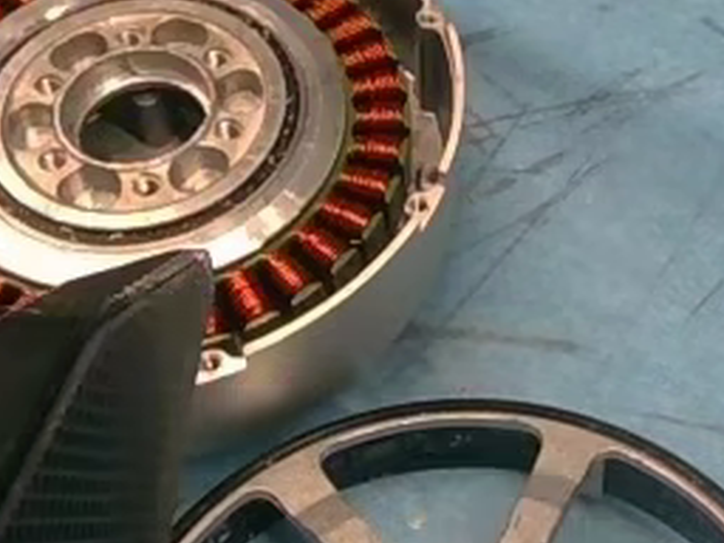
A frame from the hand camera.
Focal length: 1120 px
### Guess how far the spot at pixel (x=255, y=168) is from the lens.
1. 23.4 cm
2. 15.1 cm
2

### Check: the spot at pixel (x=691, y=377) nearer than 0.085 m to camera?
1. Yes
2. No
2

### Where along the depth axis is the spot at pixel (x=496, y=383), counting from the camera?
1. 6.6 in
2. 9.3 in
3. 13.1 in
1

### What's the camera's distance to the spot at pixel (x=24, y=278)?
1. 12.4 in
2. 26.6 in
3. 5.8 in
3

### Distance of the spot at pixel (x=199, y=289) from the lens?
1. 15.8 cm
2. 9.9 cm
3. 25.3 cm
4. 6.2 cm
2

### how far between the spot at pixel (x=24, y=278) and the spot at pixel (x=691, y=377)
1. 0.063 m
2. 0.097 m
2

